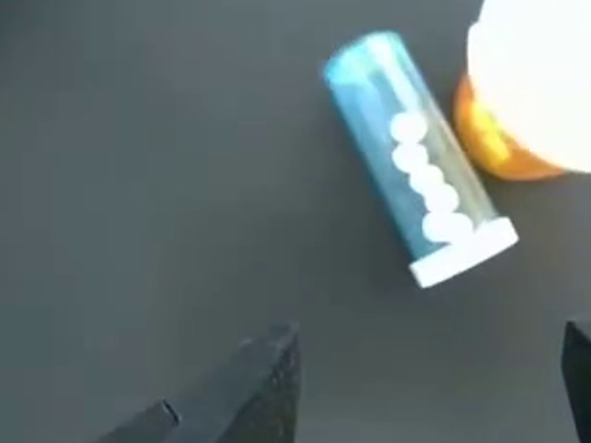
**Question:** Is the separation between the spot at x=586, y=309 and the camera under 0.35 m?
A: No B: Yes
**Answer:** B

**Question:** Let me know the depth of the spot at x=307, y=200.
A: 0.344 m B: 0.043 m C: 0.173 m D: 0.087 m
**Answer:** C

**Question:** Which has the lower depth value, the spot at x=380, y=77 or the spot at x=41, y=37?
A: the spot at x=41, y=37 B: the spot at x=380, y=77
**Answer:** B

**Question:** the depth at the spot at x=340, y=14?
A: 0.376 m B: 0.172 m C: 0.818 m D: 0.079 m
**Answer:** B

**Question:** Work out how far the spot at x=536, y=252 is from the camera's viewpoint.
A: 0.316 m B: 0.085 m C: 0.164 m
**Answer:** C

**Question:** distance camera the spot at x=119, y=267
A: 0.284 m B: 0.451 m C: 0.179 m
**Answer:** C

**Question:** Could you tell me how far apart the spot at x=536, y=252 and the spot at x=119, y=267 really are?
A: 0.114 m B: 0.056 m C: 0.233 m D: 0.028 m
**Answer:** A

